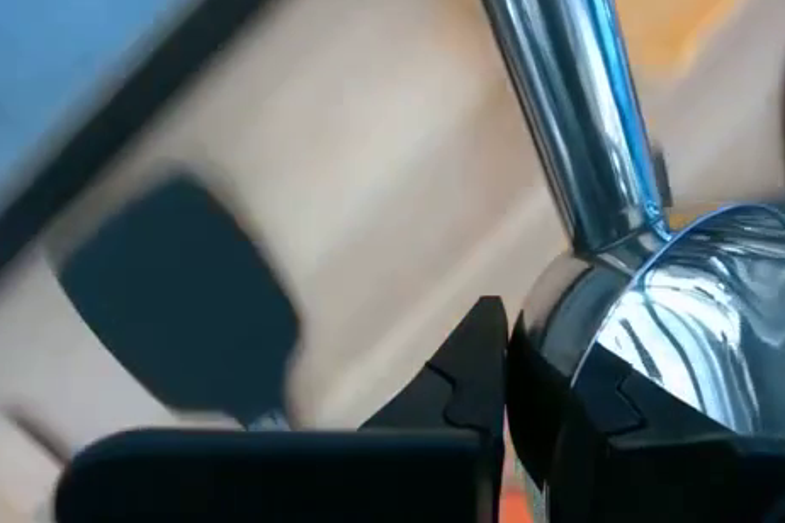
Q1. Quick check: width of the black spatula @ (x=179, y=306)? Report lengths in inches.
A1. 3.3

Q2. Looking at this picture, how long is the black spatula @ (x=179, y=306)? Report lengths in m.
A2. 0.119

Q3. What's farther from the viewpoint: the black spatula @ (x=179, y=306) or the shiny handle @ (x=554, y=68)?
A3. black spatula

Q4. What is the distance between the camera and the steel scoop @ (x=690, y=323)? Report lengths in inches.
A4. 4.0

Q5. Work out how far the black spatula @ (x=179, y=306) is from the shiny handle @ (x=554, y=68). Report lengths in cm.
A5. 22.0

